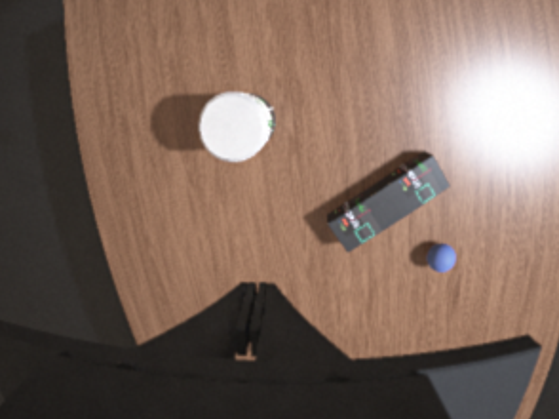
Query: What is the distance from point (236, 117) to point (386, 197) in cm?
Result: 21.5 cm
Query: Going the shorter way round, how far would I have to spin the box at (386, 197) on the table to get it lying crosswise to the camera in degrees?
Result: 35 deg
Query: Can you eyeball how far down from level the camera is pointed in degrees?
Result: 72 deg
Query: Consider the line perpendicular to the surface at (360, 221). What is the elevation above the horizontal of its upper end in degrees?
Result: 90 deg
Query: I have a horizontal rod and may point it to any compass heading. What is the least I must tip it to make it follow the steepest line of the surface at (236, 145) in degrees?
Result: 1 deg
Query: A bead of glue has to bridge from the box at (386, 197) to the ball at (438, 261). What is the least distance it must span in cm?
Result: 7.5 cm
